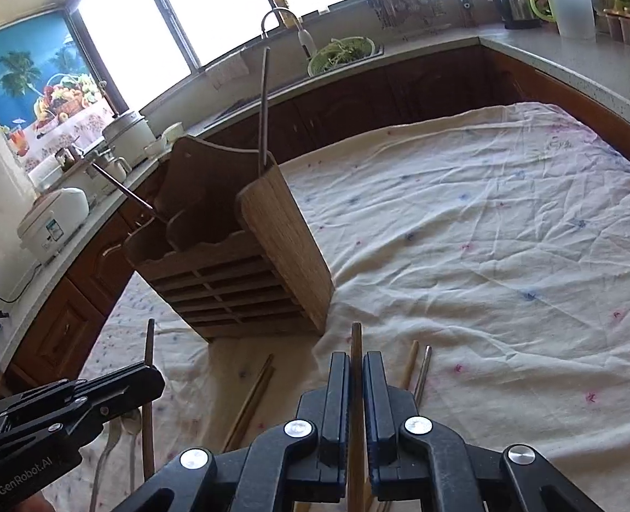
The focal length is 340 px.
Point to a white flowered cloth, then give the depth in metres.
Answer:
(536,253), 0.237 metres

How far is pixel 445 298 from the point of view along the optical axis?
0.250 m

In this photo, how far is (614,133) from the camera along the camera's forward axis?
31.5 centimetres

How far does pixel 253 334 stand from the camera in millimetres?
316

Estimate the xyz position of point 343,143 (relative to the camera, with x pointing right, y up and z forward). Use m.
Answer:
(0.042, 0.178, 0.511)

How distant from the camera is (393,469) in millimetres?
64

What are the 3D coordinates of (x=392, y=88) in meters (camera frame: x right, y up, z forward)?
(0.261, 0.599, 1.071)

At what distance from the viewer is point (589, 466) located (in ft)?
0.363

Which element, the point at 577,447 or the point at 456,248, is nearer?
the point at 577,447

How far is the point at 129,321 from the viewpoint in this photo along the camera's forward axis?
457mm

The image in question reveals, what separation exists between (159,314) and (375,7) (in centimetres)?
143.6

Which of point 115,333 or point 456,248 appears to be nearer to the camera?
point 456,248

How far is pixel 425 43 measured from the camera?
3.239ft

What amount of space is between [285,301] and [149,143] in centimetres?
178.7

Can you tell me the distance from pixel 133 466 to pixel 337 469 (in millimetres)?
307

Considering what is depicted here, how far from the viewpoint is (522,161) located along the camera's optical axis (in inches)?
13.20

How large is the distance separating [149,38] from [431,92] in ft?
6.030
